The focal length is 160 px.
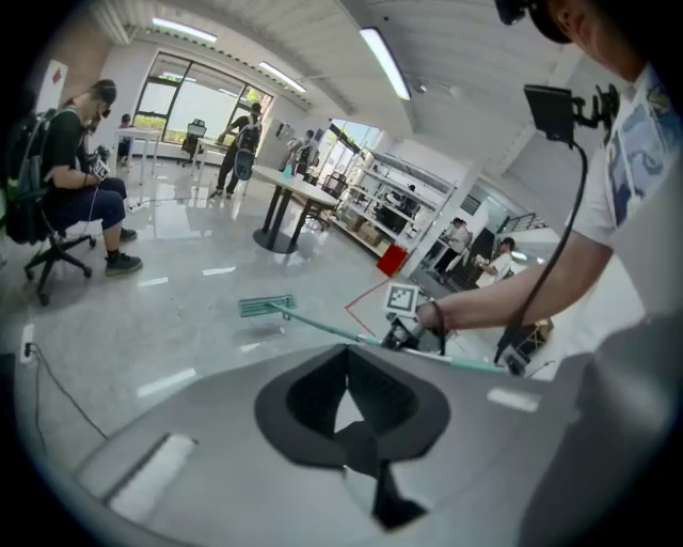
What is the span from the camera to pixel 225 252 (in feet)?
3.903

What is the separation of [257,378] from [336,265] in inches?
75.10

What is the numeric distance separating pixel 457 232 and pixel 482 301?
11.194 ft

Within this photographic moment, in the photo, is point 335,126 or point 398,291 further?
point 335,126

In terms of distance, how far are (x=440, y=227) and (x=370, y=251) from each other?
1339 mm

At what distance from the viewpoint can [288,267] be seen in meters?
1.473

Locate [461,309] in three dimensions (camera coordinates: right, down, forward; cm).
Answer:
(23.5, 7.0, 26.7)

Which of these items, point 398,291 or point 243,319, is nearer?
point 398,291

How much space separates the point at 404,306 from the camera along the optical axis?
1.009 ft

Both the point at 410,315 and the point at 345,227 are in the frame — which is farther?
the point at 345,227

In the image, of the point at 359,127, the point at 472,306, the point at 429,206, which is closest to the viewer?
the point at 472,306

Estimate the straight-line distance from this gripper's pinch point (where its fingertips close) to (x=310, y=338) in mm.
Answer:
976

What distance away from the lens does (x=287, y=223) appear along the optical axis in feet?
7.582

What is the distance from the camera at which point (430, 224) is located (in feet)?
7.969

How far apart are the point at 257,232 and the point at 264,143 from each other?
3.629 m

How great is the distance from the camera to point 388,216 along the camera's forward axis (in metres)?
2.824

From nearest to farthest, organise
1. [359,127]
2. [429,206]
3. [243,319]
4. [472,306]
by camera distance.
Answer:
1. [472,306]
2. [243,319]
3. [429,206]
4. [359,127]

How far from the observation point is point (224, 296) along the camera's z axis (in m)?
0.896

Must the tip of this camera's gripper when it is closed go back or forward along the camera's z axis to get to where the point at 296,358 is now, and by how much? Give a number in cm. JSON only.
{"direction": "back", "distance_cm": 2.6}

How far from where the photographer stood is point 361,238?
284.6cm

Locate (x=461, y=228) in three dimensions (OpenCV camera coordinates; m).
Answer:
(2.450, -0.930, 2.762)

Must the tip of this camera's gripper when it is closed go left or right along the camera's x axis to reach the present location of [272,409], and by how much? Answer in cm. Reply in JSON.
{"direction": "left", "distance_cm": 3.3}

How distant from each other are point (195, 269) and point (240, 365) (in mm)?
759

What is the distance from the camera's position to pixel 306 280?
144.7cm

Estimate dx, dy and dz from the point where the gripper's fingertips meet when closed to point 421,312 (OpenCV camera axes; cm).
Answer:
(15.2, 2.4, 18.7)

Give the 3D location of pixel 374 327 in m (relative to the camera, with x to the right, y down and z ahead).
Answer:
(0.288, 0.474, 1.355)

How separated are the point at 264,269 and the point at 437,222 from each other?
2742mm
